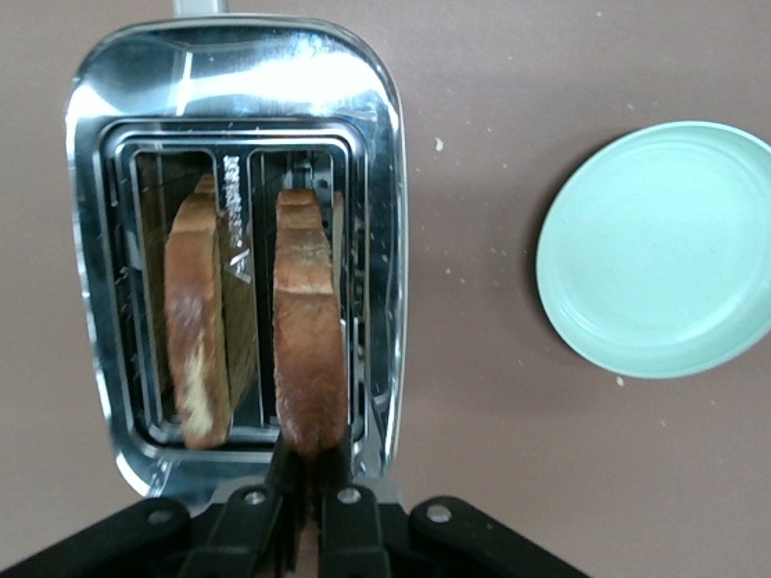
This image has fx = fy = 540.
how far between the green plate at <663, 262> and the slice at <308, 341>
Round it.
38 centimeters.
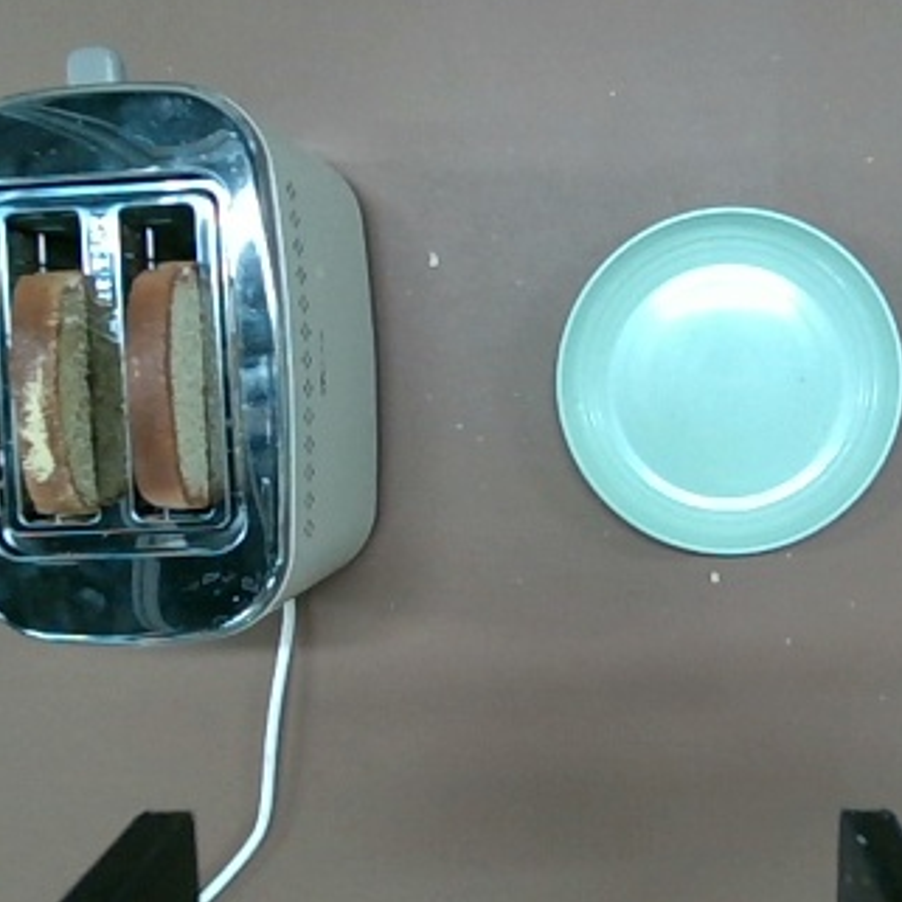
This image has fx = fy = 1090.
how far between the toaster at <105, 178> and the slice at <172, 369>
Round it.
10 centimeters.
